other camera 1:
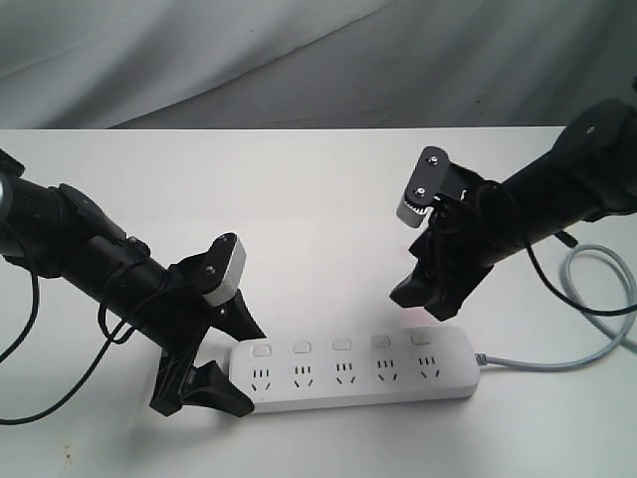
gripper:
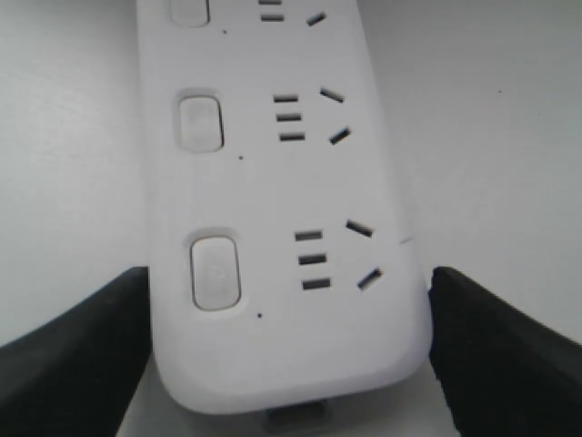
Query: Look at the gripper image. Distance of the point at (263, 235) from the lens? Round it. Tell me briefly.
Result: The point at (263, 235) lies at roughly 11 cm from the camera.
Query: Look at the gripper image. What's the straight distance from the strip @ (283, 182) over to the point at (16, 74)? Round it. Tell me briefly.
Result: The distance separating the strip @ (283, 182) and the point at (16, 74) is roughly 10 cm.
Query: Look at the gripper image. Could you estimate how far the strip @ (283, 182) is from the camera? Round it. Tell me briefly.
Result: Along the camera's viewing axis, the strip @ (283, 182) is 12 cm out.
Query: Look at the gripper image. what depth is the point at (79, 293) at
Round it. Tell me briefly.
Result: Along the camera's viewing axis, the point at (79, 293) is 13 cm out.
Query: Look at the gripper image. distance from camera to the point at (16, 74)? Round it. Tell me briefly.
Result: The point at (16, 74) lies at roughly 15 cm from the camera.
